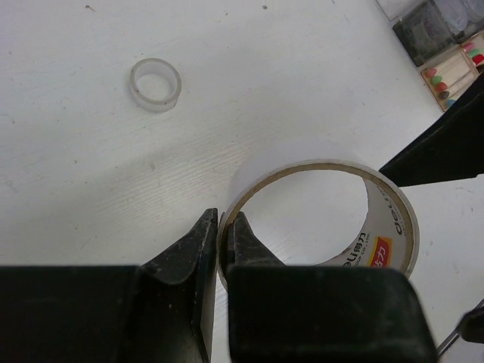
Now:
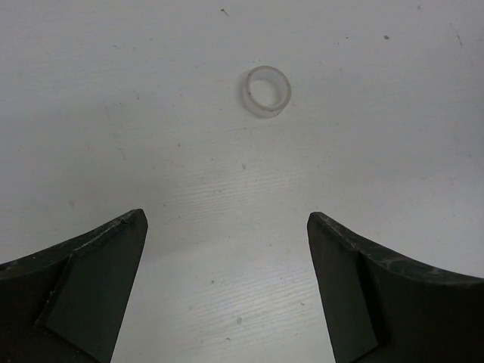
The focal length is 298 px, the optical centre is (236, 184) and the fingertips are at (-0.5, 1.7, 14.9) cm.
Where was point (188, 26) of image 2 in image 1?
[52, 31]
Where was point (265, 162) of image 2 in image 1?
[174, 157]
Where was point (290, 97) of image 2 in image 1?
[181, 85]
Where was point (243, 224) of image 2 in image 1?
[167, 224]
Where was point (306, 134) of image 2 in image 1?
[208, 118]
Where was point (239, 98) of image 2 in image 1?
[129, 97]
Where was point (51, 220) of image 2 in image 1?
out of view
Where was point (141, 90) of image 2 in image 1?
[14, 112]
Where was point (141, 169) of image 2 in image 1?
[38, 197]
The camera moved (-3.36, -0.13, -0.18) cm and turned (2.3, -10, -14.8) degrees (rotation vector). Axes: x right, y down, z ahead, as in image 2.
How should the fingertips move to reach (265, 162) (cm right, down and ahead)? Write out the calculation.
Same point in image 1: (174, 157)
Lens distortion: small
Without the rotation = (174, 157) rotated by (-2.3, 10, 14.8) degrees = (234, 161)
Shift in x = 234 - 265 = -31 px
Pixels from centre = 234 - 236 = -2 px
Depth = (focal length * move right - pixels from centre * move ahead) / shift = (298 * (-3.36) - (-2) * (-0.18)) / (-31) = (-1001.28 - 0.36) / (-31) = -1001.64 / (-31) = 32.3 cm
Right of the camera = (x - centre x) * depth / focal length = (265 - 236) * 32.3 / 298 = 3.1 cm
Down from the camera = (y - centre y) * depth / focal length = (162 - 184) * 32.3 / 298 = -2.4 cm
Offset = (right, down, depth) - fingertips = (3.1, -2.4, 32.3) - (-0.5, 1.7, 14.9) = (3.6, -4.1, 17.4) cm
Between the fingers? no
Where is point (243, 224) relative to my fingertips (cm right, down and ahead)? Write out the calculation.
Same point in image 1: (167, 224)
Lens distortion: small
Without the rotation = (167, 224) rotated by (-2.3, 10, 14.8) degrees = (210, 223)
Shift in x = 210 - 243 = -33 px
Pixels from centre = 210 - 236 = -26 px
Depth = (focal length * move right - pixels from centre * move ahead) / shift = (298 * (-3.36) - (-26) * (-0.18)) / (-33) = (-1001.28 - 4.68) / (-33) = -1005.96 / (-33) = 30.5 cm
Right of the camera = (x - centre x) * depth / focal length = (243 - 236) * 30.5 / 298 = 0.7 cm
Down from the camera = (y - centre y) * depth / focal length = (224 - 184) * 30.5 / 298 = 4.1 cm
Offset = (right, down, depth) - fingertips = (0.7, 4.1, 30.5) - (-0.5, 1.7, 14.9) = (1.2, 2.4, 15.6) cm
Between the fingers? no
